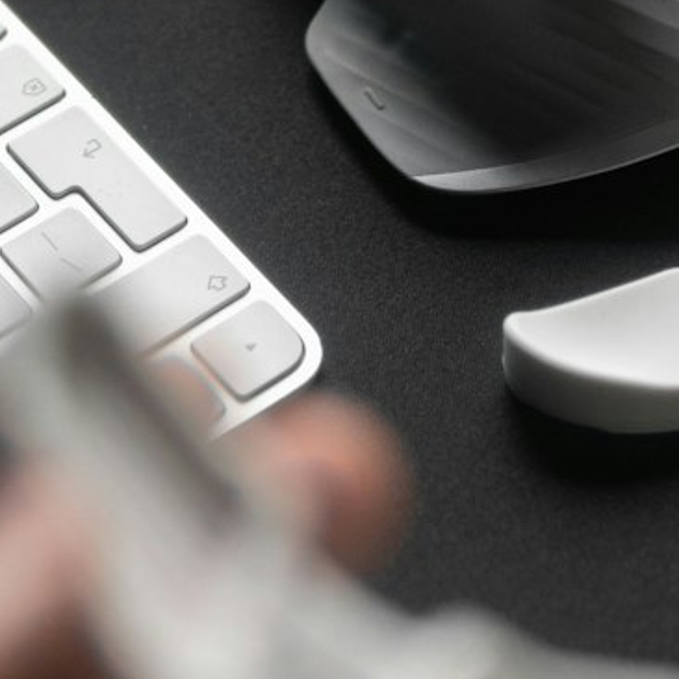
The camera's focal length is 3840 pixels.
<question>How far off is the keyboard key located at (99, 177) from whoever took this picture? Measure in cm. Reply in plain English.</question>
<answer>It's roughly 70.8 cm from the lens.</answer>
